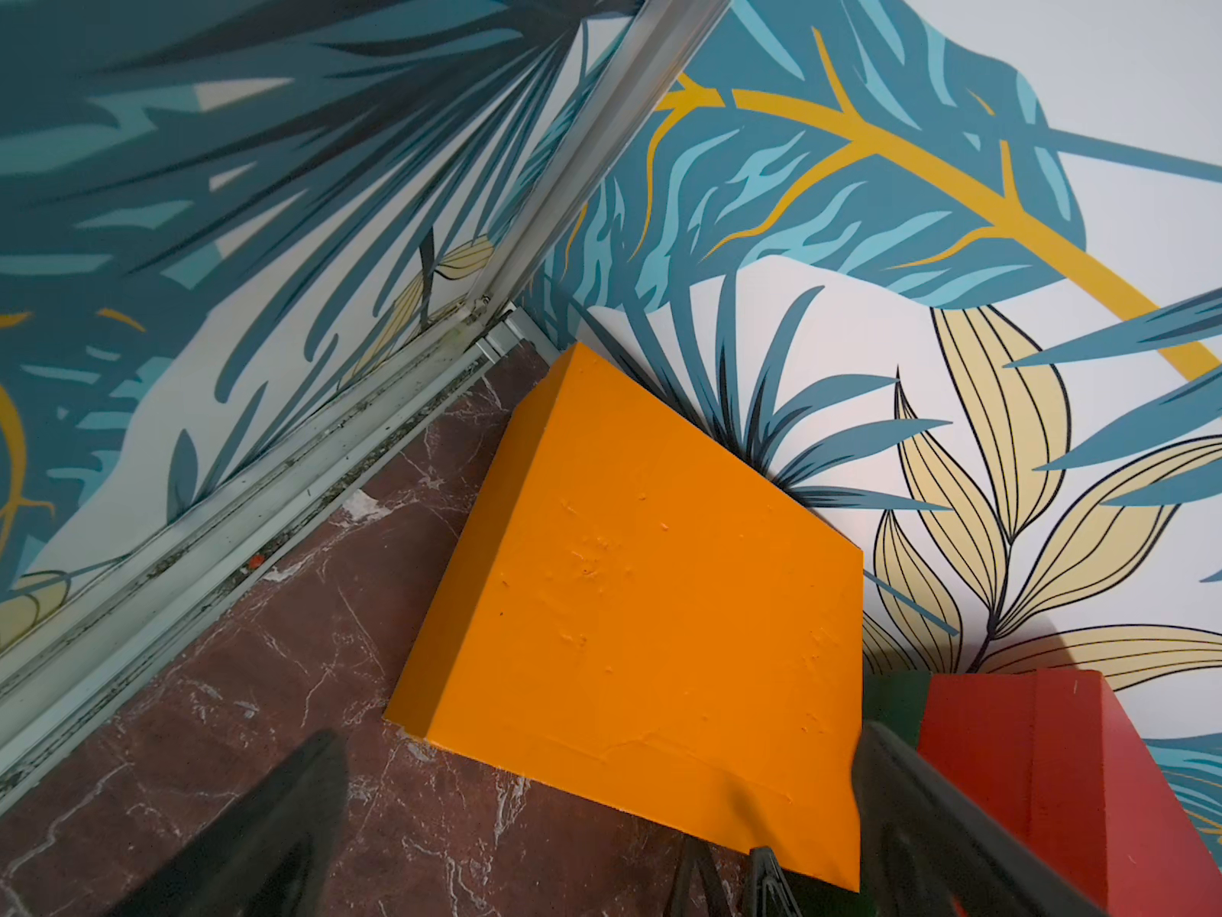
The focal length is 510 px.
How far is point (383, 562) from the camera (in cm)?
36.7
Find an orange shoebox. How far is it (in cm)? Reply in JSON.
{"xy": [636, 657], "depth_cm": 32.0}
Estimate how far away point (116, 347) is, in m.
0.17
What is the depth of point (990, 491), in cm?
39.6
